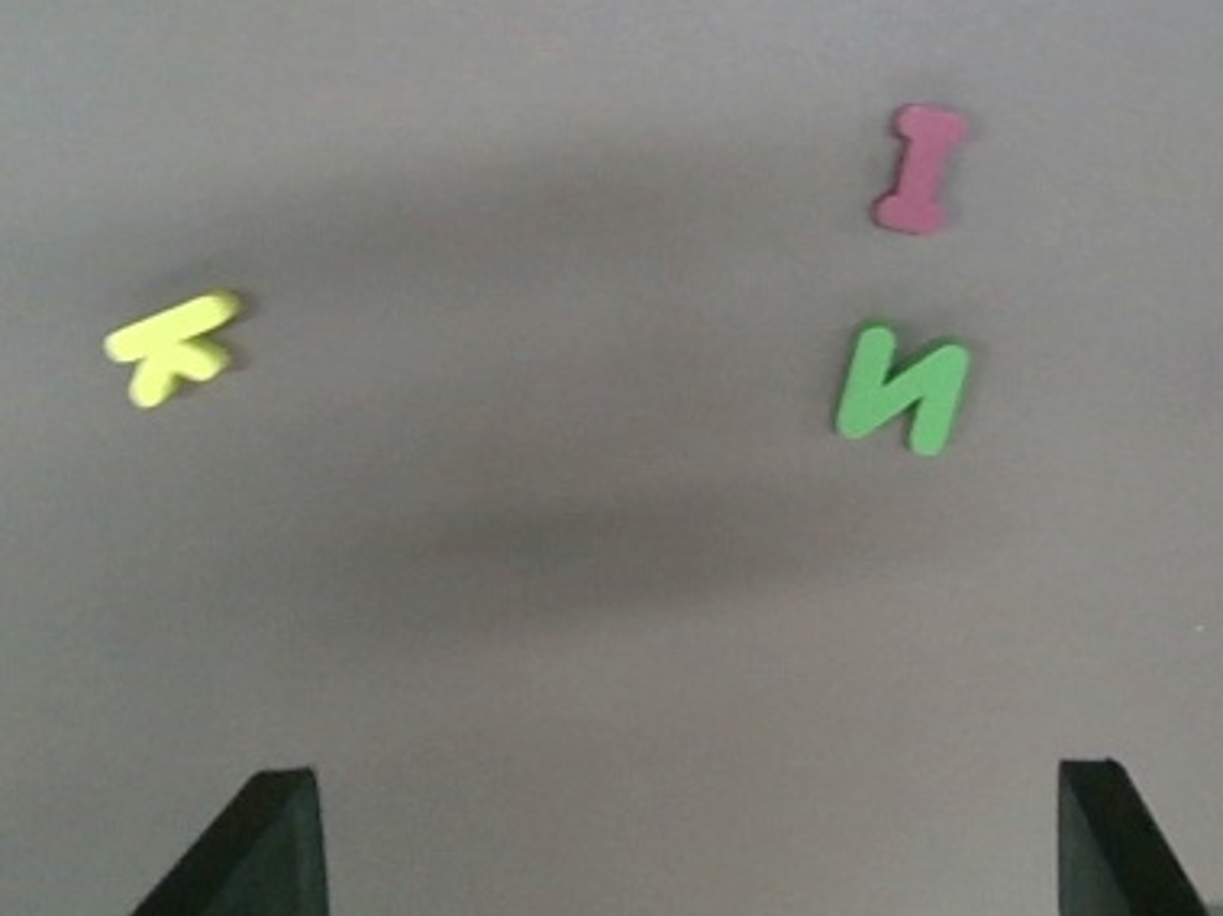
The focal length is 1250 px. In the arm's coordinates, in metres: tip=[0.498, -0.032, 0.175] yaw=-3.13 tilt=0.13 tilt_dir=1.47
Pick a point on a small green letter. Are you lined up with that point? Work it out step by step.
Small green letter: pixel (921, 388)
Going straight down, the gripper lands at: (737, 384)
Gap right in the image ≈ 0.049 m
Gap up in the image ≈ 0.000 m
Image right, in the arm's axes = (cos(yaw), sin(yaw)) = (cos(-3.13), sin(-3.13)) = (-1.000, -0.012)
Image up, in the arm's axes = (-sin(yaw), cos(yaw)) = (0.012, -1.000)
Move = gap right × image right + gap up × image up = 0.049 × (-1.000, -0.012) + 0.000 × (0.012, -1.000) = (-0.049, -0.001) m
New position = tip + move = (0.498, -0.032) + (-0.049, -0.001) = (0.449, -0.033) m
Distance to move = √((-0.049)² + (-0.001)²) = 0.049 m
Lined up (within 0.02 m)? 0.049 ≥ 0.02, so no
